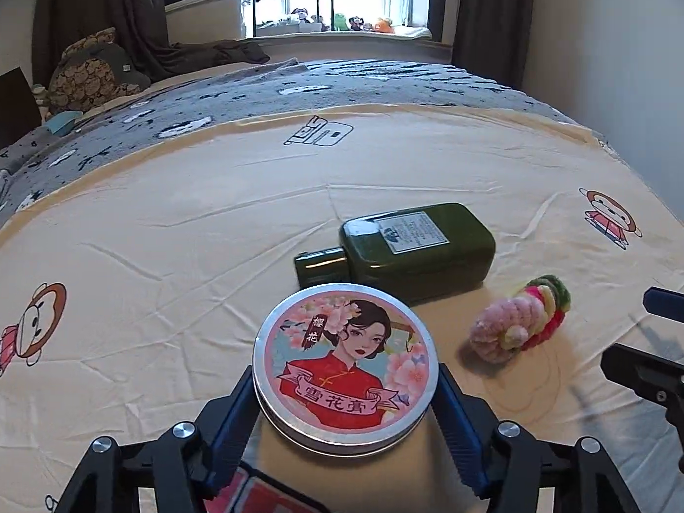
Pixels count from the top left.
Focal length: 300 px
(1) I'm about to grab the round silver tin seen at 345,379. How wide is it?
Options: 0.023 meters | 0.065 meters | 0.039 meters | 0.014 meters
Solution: 0.065 meters
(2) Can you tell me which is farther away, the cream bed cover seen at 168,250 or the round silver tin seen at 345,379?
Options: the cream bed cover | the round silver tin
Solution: the cream bed cover
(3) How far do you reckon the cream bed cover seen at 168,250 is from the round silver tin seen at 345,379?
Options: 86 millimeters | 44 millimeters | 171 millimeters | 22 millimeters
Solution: 171 millimeters
